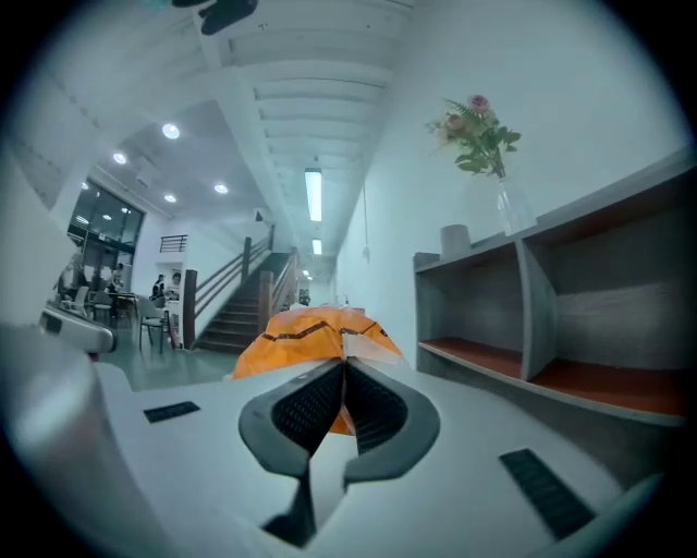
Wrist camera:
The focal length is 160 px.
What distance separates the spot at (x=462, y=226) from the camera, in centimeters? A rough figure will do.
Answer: Seen from the camera, the spot at (x=462, y=226) lies at a depth of 37 cm.
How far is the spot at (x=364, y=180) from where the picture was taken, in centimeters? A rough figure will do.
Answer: The spot at (x=364, y=180) is at a depth of 169 cm.
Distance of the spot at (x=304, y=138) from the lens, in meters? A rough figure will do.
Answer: The depth of the spot at (x=304, y=138) is 1.51 m.
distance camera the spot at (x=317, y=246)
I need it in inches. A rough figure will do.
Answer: The spot at (x=317, y=246) lies at roughly 161 in from the camera.
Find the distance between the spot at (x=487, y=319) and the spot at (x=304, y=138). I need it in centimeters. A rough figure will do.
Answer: The spot at (x=304, y=138) lies at a distance from the spot at (x=487, y=319) of about 220 cm.
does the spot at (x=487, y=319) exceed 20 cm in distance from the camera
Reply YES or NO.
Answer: YES.
